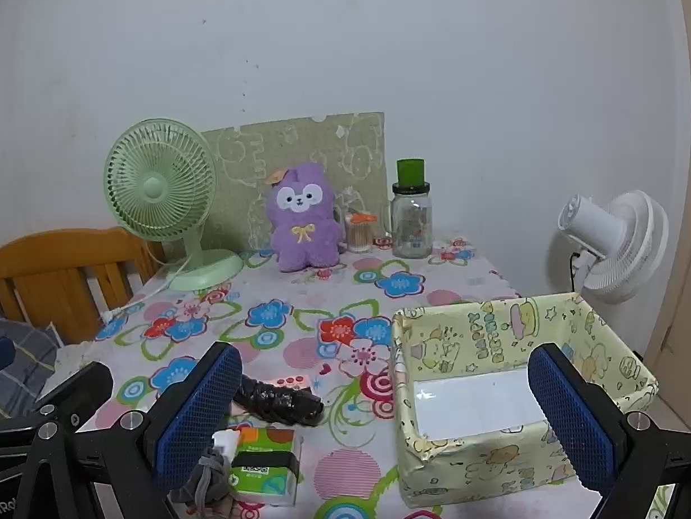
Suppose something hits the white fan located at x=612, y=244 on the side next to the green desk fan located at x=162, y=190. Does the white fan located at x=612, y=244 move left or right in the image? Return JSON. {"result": "right"}
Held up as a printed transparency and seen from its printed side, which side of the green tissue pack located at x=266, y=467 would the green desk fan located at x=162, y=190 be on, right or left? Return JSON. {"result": "left"}
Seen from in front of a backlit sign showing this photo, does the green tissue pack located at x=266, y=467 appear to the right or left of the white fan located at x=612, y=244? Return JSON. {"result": "left"}
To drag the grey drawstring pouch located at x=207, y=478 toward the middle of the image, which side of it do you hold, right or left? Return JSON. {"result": "right"}
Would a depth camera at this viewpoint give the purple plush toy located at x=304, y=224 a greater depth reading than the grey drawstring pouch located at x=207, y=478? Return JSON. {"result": "yes"}
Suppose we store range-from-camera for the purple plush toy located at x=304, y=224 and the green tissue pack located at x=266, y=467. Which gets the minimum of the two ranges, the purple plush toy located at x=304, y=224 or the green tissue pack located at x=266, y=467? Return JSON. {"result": "the green tissue pack"}
